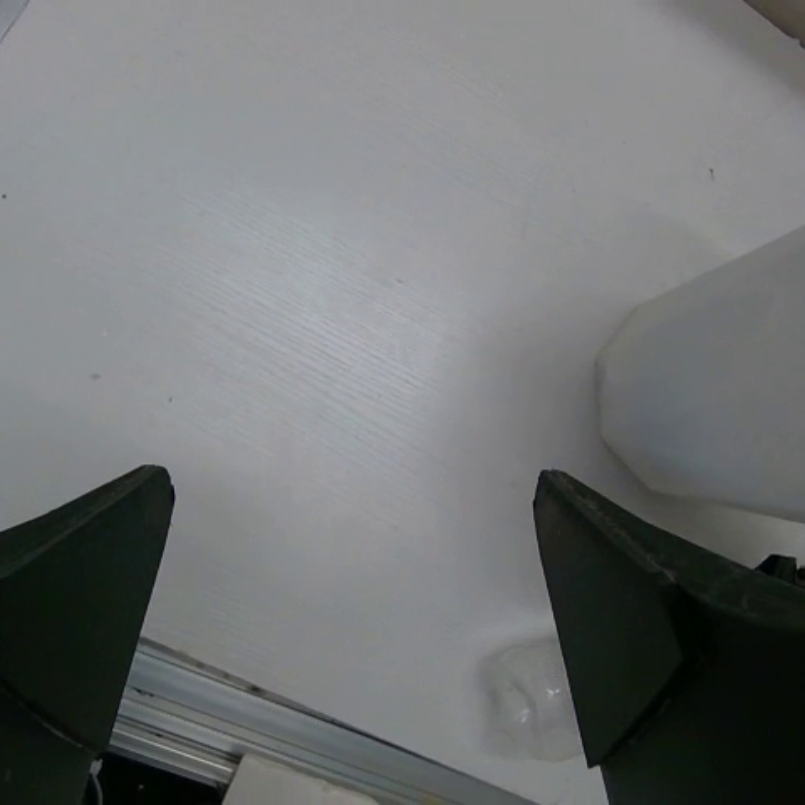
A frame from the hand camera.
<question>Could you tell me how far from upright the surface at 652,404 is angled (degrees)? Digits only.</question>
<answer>4</answer>
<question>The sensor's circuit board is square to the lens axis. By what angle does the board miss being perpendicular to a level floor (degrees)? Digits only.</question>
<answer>72</answer>
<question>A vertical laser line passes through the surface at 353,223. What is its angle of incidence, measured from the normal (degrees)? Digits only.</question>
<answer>0</answer>
